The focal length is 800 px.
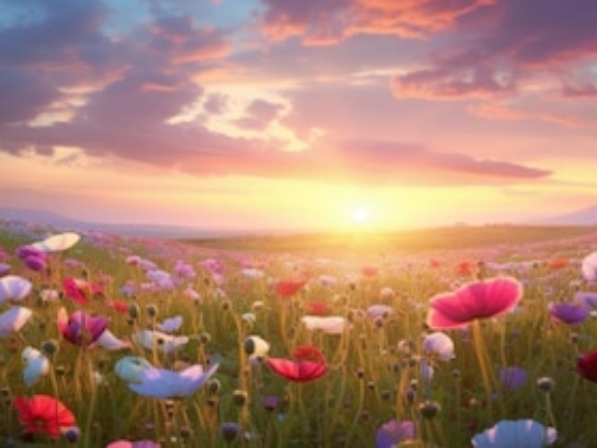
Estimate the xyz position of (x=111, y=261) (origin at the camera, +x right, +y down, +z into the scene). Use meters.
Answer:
(-4.07, 0.81, 17.32)

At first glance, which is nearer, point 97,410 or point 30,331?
point 97,410

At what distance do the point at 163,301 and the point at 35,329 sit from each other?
5.19 ft

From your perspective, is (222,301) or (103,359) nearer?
(103,359)

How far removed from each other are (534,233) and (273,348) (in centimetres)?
4076

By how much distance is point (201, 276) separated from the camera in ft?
26.1

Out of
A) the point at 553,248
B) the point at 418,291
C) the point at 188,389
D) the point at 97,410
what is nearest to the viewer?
the point at 188,389

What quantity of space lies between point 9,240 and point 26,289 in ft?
56.5

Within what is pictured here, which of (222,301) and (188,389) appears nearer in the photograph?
(188,389)

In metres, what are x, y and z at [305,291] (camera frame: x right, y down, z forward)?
(0.06, 0.59, 7.05)

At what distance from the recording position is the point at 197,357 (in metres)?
4.31

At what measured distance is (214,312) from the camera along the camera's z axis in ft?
18.3

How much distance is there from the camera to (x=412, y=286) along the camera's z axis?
757 cm

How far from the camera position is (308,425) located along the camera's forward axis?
2.94m

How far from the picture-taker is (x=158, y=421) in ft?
8.85

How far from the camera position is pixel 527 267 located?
11.9 meters

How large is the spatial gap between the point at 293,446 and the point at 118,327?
6.65 feet

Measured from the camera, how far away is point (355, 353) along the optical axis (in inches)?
166

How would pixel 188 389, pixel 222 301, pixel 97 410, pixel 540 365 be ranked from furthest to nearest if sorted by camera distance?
1. pixel 222 301
2. pixel 540 365
3. pixel 97 410
4. pixel 188 389

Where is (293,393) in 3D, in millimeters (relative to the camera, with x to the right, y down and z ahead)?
(-22, 667, 3147)

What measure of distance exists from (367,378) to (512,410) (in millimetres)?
664

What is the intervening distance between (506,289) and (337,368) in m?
1.58

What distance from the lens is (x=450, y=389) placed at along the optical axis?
362cm
